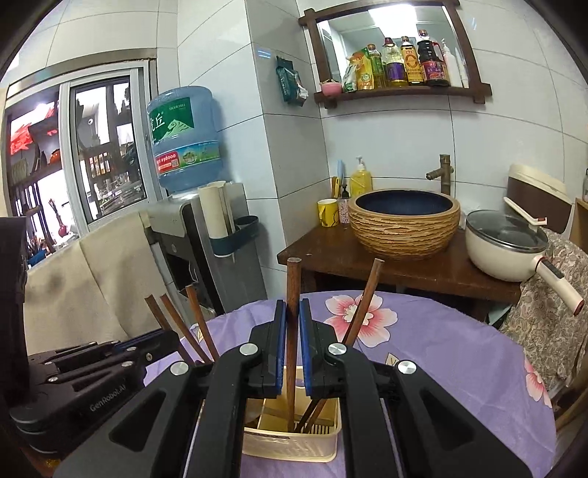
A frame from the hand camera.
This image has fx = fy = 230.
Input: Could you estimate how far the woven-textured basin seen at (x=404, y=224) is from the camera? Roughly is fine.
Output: approx. 0.53 m
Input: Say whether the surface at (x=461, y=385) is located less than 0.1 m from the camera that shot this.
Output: no
